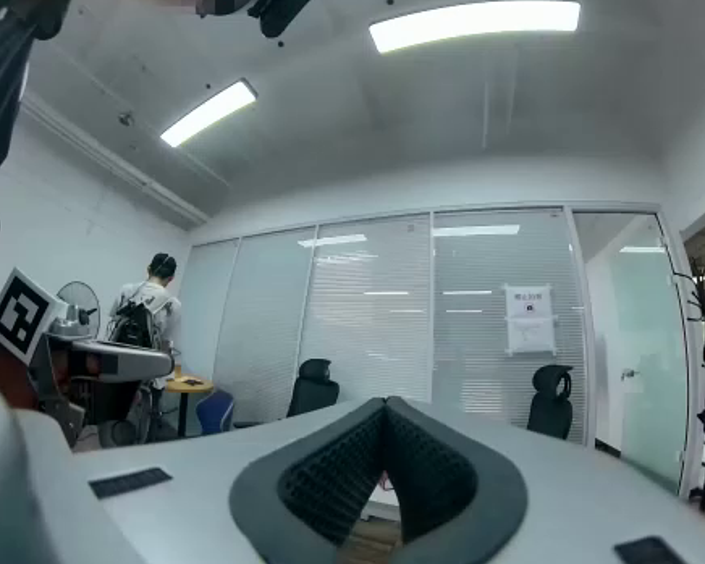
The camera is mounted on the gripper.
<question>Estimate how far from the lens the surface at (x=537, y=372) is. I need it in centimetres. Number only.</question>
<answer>102.8</answer>
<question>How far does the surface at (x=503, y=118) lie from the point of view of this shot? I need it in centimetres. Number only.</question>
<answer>184.9</answer>
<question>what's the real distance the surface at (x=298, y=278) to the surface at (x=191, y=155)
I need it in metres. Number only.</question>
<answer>2.252</answer>
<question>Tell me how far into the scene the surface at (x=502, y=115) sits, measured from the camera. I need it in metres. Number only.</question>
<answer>1.863</answer>
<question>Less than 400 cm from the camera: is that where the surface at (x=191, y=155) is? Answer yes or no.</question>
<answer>yes</answer>
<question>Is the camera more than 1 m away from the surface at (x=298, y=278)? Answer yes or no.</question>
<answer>yes</answer>
